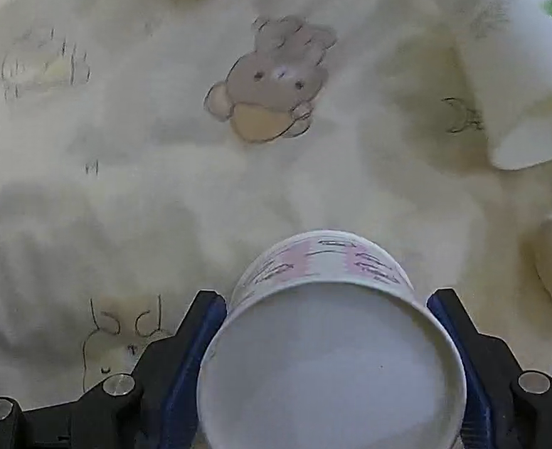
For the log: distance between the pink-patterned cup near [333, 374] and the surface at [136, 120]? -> Approximately 15.7cm.
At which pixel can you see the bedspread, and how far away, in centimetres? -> [117, 171], 18.8cm
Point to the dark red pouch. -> Not in this picture.
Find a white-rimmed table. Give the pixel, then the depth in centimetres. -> White-rimmed table not found.
